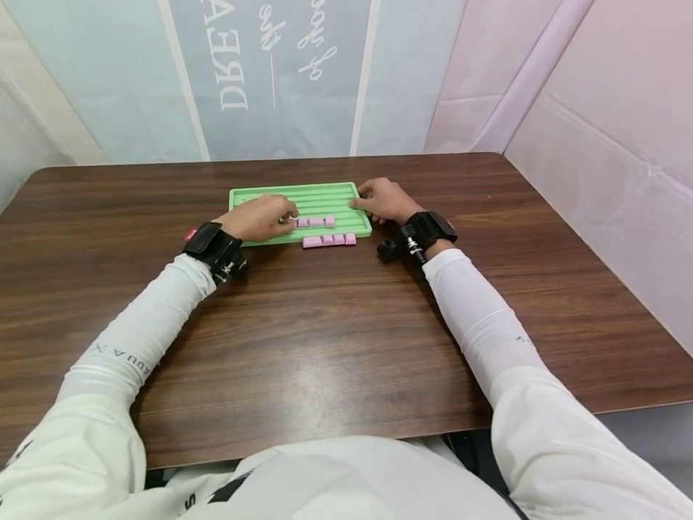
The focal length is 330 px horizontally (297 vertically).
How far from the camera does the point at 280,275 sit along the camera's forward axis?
1.630ft

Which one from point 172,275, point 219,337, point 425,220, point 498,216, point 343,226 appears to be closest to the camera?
point 172,275

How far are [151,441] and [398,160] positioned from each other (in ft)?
2.28

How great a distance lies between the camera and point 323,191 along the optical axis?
62.0 cm

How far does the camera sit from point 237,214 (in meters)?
0.44

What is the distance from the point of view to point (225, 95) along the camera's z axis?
0.58 meters

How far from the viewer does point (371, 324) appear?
45.8 centimetres

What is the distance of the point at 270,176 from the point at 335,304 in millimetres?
354

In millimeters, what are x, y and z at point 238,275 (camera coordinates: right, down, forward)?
(-163, 27, 491)

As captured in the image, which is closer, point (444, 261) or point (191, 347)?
point (191, 347)

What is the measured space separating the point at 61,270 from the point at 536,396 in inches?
24.30

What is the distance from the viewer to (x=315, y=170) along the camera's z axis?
696 mm

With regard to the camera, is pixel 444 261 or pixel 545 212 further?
pixel 545 212

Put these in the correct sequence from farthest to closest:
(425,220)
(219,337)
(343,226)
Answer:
(343,226) → (425,220) → (219,337)

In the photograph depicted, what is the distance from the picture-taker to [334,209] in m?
0.58

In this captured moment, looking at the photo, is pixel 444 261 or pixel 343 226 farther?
pixel 343 226

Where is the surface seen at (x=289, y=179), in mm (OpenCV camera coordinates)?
(-114, -180, 662)

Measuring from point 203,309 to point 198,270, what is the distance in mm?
91

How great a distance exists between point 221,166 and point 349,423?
0.59m

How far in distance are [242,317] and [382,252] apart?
237 millimetres

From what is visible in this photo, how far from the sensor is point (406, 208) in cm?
51.0

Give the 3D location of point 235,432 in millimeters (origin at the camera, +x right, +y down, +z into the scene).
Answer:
(-118, 205, 347)

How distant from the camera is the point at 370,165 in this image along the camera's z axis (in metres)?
0.73
